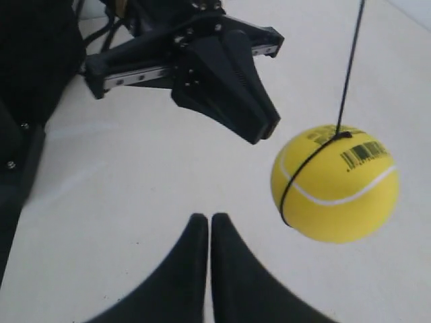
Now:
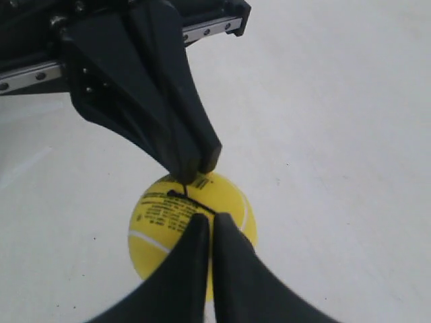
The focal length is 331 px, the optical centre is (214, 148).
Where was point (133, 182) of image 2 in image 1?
[172, 196]
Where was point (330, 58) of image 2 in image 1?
[354, 99]
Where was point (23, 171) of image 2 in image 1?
[82, 178]
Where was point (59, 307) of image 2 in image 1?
[107, 295]
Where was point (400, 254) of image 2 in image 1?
[405, 281]
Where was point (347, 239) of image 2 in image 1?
[358, 264]
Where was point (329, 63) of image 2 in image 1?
[353, 104]
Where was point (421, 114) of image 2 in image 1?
out of view
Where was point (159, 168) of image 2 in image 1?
[196, 186]
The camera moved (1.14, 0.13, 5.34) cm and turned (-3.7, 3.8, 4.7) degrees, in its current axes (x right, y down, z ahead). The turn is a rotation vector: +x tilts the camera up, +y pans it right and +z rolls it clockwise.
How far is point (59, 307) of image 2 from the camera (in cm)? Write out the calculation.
In image 1: (107, 295)
Lens distortion: small
With the camera's turn undone = (107, 295) rotated by (3.7, -3.8, -4.7) degrees = (97, 282)
Disparity in x = 97 - 59 = 38 px
Pixels from centre = 97 - 214 = -117 px
Depth = (focal length * move right - pixels from centre * move ahead) / disparity = (331 * 1.14 - (-117) * 5.34) / 38 = (377.34 - (-624.78)) / 38 = 1002.12 / 38 = 26.4 cm
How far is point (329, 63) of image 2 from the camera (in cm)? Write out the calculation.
In image 1: (353, 104)
Lens distortion: small
With the camera's turn undone = (353, 104) rotated by (3.7, -3.8, -4.7) degrees = (324, 73)
Disparity in y = 73 - 63 = 10 px
Pixels from centre = 73 - 148 = -75 px
Depth = (focal length * move down - pixels from centre * move ahead) / disparity = (331 * 0.13 - (-75) * 5.34) / 10 = (43.03 - (-400.5)) / 10 = 443.53 / 10 = 44.4 cm
